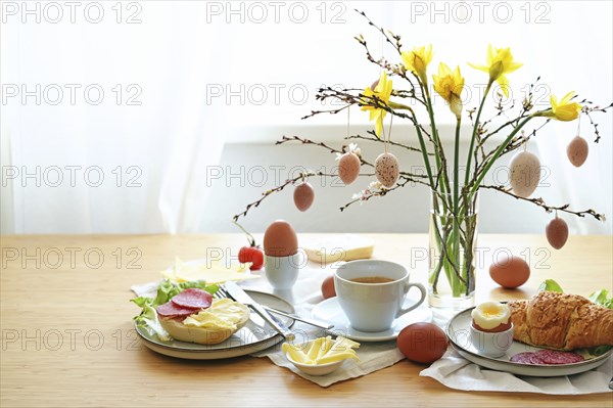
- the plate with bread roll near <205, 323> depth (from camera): 1.60 metres
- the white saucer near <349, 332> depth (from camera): 1.64 metres
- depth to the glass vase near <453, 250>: 1.68 metres
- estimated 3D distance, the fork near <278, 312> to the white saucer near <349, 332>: 0.12 metres
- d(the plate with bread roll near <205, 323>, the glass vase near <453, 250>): 0.34 metres
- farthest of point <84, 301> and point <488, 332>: point <84, 301>
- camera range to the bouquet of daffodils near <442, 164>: 1.66 metres
